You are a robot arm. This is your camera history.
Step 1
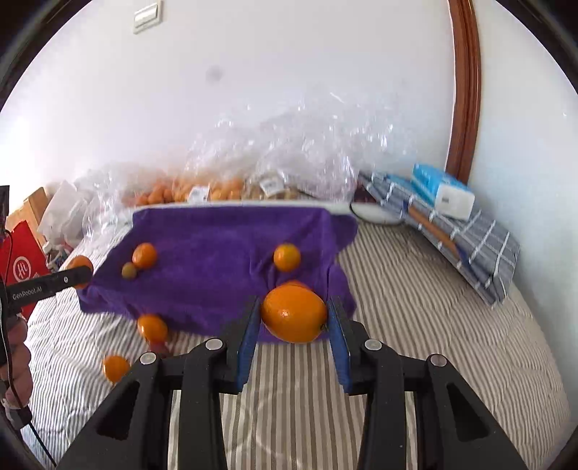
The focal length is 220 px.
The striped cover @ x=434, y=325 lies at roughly 0.206 m from the camera.
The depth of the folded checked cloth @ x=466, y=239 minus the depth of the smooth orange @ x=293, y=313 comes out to 0.134 m.
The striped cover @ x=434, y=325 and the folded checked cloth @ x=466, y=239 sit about 0.131 m from each other.
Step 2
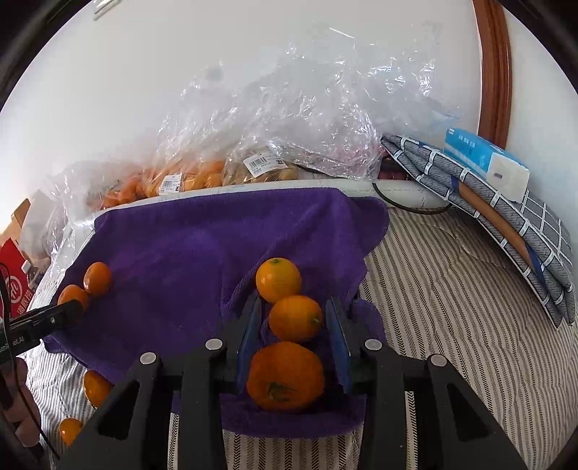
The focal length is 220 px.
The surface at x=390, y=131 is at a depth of 0.208 m.
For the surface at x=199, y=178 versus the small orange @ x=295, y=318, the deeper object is the surface at x=199, y=178.
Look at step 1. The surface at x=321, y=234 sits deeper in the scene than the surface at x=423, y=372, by 0.244 m.
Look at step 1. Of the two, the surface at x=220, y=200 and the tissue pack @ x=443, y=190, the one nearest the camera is the tissue pack @ x=443, y=190.
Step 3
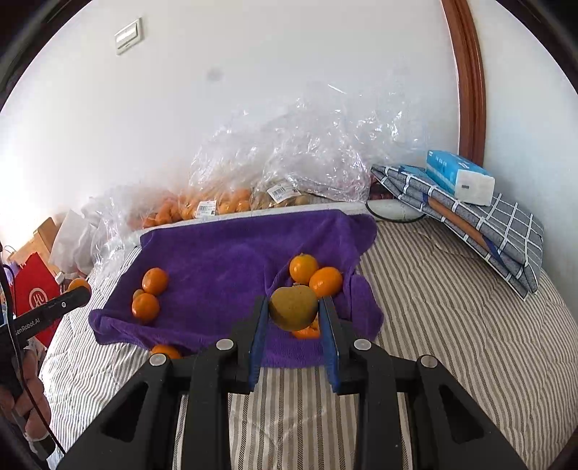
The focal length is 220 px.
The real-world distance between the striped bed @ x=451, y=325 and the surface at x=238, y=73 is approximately 0.541 m.
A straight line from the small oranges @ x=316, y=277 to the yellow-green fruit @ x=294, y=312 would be 0.116 m long.
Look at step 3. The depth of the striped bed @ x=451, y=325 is 0.177 m.
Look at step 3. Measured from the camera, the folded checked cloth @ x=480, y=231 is 0.207 m away.
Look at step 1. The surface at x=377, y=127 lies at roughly 0.288 m from the camera.
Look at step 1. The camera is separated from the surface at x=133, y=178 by 0.376 m.
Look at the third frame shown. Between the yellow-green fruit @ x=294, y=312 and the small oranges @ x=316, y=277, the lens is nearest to the yellow-green fruit.
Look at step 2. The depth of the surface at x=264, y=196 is 0.229 m.
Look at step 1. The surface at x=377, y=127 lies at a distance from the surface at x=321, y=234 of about 0.188 m.
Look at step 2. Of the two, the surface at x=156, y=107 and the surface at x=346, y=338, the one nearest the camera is the surface at x=346, y=338.
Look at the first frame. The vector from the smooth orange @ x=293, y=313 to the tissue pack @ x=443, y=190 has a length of 0.356 m.
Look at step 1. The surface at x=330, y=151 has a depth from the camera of 0.357 m.
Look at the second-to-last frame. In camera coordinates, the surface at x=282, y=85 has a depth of 0.270 m.
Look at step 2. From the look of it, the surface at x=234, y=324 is 0.087 m from the camera.
